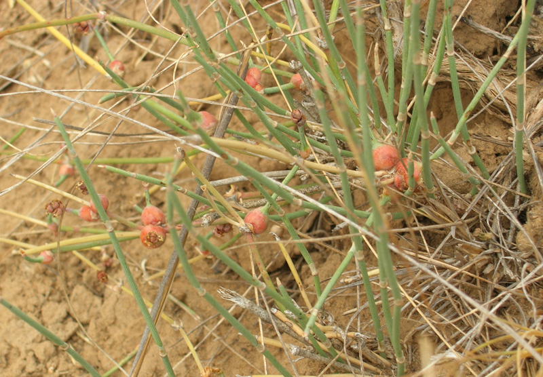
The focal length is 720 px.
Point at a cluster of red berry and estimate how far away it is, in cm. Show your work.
Location: (399, 165)
Edges: (374, 148), (417, 183)
Size in pixels = √((417 - 374)² + (183 - 148)²) = 55 px
Actual size ≈ 1.4 cm
Depth = focal length · actual size / size in pixels = 720 · 1.4 / 55 = 18.3 cm
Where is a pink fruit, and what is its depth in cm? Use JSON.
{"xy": [404, 174], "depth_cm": 17.3}
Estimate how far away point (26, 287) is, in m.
0.229
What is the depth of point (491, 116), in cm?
20.2
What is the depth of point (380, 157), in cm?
17.6
